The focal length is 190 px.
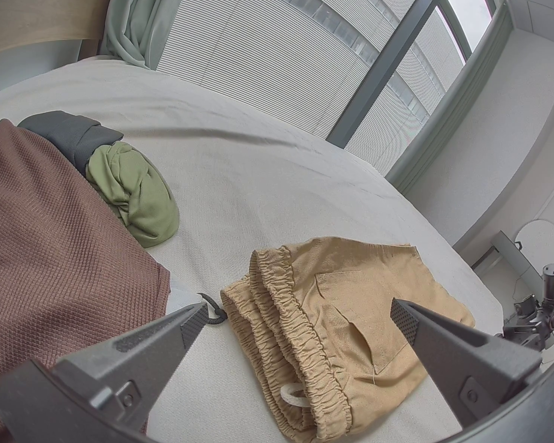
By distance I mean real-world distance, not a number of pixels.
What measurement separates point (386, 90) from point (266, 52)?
3.057ft

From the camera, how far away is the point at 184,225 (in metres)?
0.214

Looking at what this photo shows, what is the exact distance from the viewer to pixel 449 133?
1345 millimetres

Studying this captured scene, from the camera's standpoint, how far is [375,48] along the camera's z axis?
94.8 cm

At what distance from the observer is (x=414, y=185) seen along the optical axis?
68.00 inches

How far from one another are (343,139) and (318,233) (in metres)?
1.248

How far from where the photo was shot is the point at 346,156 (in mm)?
1191

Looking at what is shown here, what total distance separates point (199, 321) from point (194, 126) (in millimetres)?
439

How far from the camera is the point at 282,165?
1.543ft

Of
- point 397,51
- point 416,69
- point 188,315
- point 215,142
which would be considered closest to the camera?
point 188,315

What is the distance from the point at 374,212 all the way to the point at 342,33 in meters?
1.201

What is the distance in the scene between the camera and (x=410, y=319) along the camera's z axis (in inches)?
2.71

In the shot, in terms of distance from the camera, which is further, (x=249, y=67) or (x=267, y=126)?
(x=249, y=67)

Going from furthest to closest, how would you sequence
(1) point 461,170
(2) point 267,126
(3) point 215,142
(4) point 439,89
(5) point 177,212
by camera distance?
(1) point 461,170 > (4) point 439,89 > (2) point 267,126 > (3) point 215,142 > (5) point 177,212

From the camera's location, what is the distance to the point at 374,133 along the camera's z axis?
138.2cm

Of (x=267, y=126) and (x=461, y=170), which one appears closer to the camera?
(x=267, y=126)

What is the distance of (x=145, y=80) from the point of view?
52.8cm

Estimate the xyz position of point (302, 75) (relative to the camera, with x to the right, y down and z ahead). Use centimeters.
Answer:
(14.3, -91.1, 100.6)

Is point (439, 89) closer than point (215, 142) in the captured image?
No

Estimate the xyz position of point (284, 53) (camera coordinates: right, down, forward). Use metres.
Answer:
(0.022, -0.970, 0.883)

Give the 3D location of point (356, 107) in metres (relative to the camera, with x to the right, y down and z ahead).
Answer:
(0.572, -0.830, 1.195)

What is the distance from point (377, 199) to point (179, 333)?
0.783m

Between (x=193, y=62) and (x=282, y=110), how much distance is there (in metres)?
0.611
